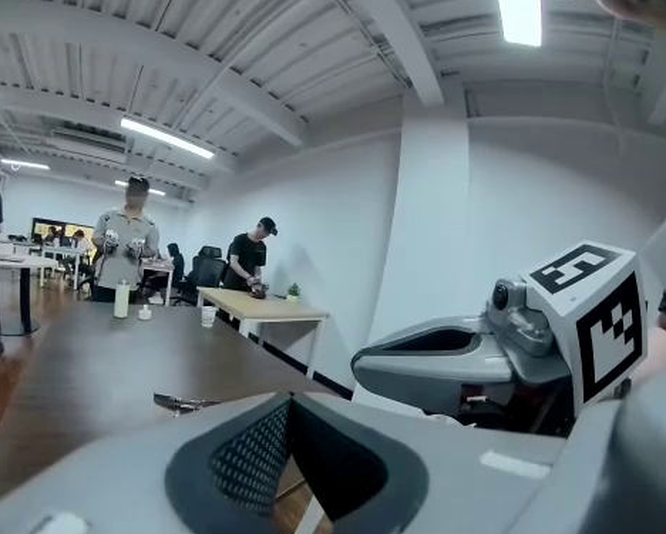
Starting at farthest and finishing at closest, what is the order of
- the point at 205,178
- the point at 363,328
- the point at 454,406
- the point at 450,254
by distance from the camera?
the point at 205,178
the point at 363,328
the point at 450,254
the point at 454,406

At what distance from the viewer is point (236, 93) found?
1.716m

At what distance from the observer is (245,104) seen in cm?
182.1

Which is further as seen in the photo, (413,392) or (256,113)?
(256,113)

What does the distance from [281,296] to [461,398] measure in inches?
98.86

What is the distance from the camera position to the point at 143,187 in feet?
3.818

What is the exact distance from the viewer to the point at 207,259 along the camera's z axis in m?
2.919

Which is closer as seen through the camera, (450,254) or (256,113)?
(450,254)

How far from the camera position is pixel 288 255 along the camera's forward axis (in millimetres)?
2570

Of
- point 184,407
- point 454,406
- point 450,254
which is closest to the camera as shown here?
point 454,406

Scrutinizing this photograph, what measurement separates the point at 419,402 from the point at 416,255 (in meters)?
1.551

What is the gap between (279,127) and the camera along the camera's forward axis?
7.329 ft

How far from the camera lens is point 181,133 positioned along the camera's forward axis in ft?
8.799

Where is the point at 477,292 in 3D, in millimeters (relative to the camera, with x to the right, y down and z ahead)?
(1022, 160, 1417)

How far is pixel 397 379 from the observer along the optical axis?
0.396 ft

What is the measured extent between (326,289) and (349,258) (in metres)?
0.397

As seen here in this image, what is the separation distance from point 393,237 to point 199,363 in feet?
4.967

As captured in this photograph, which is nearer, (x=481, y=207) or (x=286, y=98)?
(x=481, y=207)

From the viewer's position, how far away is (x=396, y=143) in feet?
6.378

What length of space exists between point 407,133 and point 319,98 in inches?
45.44

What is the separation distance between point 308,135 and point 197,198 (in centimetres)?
384.8

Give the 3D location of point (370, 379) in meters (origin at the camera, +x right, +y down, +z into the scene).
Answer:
(0.027, 0.073, 0.131)

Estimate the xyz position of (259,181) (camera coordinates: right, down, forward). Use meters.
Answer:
(-1.102, -1.363, 3.140)
